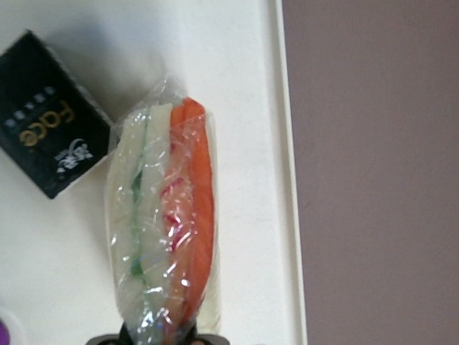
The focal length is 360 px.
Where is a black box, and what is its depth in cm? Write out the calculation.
Position in the image: (31, 115)
Edges: (2, 149), (76, 84)
Span in the image = √((76 - 2)² + (149 - 84)²) = 98 px
Real span ≈ 5.3 cm
Distance from the camera = focal length · real span / span in the image = 360 · 5.3 / 98 = 19.5 cm
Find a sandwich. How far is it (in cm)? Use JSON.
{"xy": [161, 240], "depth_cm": 13.7}
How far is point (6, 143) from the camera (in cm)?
18.8
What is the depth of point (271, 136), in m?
0.23
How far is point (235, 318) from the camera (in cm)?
26.3
